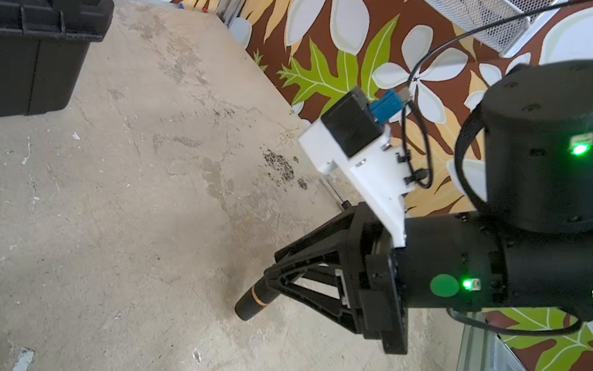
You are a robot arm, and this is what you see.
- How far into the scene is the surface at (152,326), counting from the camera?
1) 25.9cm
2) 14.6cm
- 1
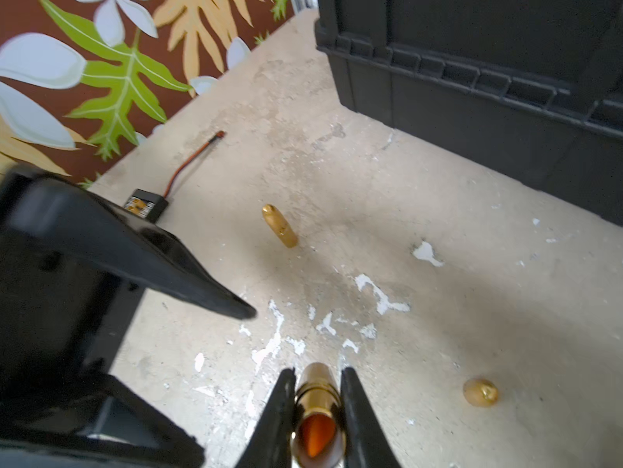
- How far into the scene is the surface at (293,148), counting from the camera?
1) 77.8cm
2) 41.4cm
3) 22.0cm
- 2
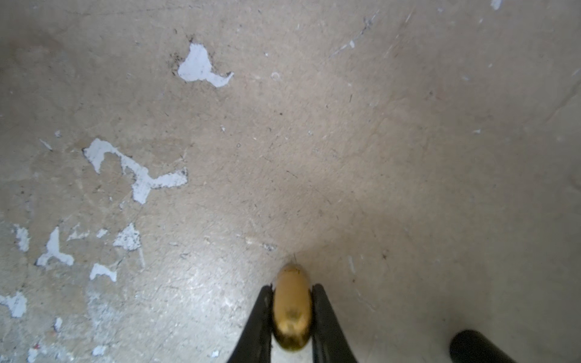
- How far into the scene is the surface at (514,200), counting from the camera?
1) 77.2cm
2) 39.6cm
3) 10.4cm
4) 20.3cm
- 3
